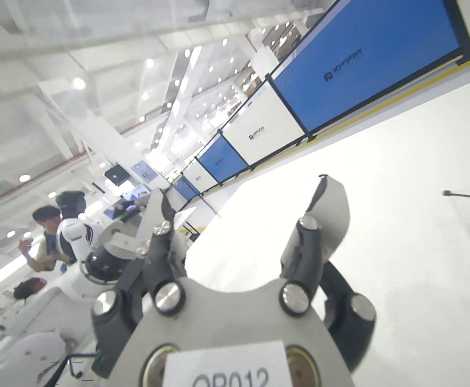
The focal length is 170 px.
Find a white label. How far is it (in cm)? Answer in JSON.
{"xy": [260, 364], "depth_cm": 3.9}
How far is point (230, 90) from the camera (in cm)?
574.6
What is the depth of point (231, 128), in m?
3.085
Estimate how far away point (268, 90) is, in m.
2.325
